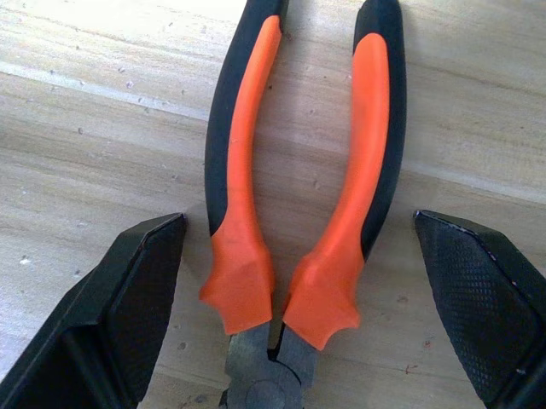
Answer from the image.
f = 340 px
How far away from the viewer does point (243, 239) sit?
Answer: 88 mm.
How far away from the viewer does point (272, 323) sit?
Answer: 98 mm.
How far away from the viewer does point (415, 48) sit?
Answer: 108 mm.
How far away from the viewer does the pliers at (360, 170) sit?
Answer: 89 mm.
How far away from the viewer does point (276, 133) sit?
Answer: 105 mm.
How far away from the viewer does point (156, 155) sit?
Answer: 105 mm.
